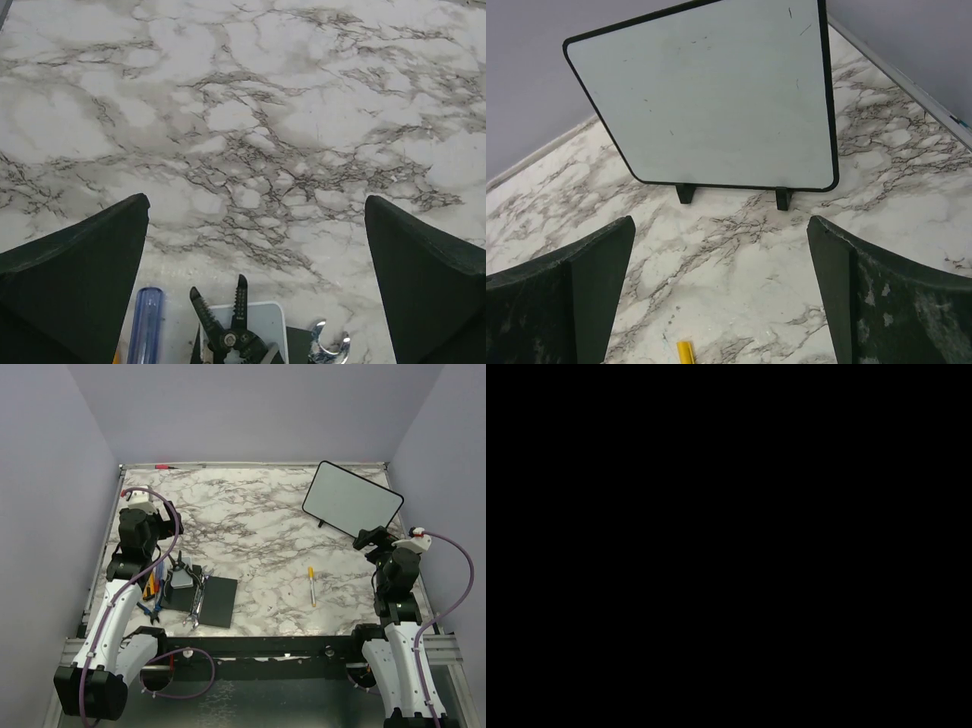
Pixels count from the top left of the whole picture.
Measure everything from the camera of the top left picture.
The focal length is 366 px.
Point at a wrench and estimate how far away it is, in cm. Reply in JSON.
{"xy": [329, 360], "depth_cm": 33.4}
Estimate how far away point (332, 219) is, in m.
0.392
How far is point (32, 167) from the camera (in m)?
0.354
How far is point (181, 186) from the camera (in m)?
0.375
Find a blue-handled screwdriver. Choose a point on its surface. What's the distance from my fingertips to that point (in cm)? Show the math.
Where the fingertips would meet: pixel (255, 203), depth: about 14.9 cm
Blue-handled screwdriver: pixel (145, 329), depth: about 30.3 cm
Forward = object depth - fingertip depth = 30.3 - 14.9 = 15.4 cm
Right of the fingertips: about -10.0 cm
Down from the fingertips: about 12.5 cm
Distance = sqrt(forward^2 + right^2 + down^2) = sqrt(15.4^2 + (-10.0)^2 + 12.5^2) = 22.2 cm
